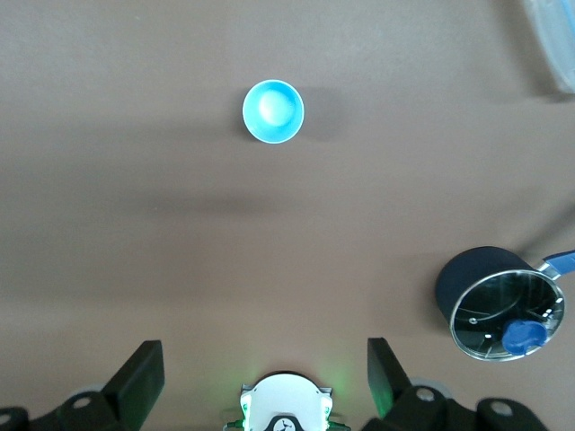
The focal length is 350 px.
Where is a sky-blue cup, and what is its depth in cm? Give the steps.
Pixel: (272, 103)
Opposite edges: (273, 80), (273, 143)
Apparent span = 143 - 80 = 63 px
Actual span ≈ 8.3 cm
Distance = focal length · actual span / apparent span = 350 · 8.3 / 63 = 46.1 cm
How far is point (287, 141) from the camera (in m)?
0.524
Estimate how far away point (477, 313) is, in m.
0.575
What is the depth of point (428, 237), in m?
0.574
